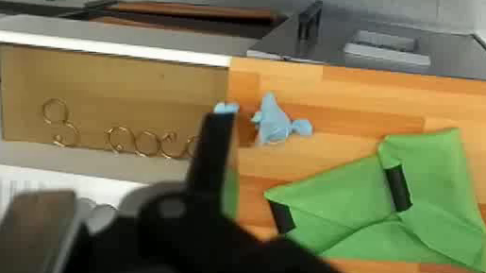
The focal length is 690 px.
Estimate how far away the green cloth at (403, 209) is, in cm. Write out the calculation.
Real span ≈ 23.4 cm
Edge pixels: (274, 223), (476, 202)
Span in the image = sqrt((476 - 274)^2 + (223 - 202)^2) = 203 px
Distance = focal length * real span / span in the image = 690 * 23.4 / 203 = 79.5 cm
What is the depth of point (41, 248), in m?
0.101
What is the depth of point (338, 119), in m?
0.791
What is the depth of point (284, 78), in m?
0.792
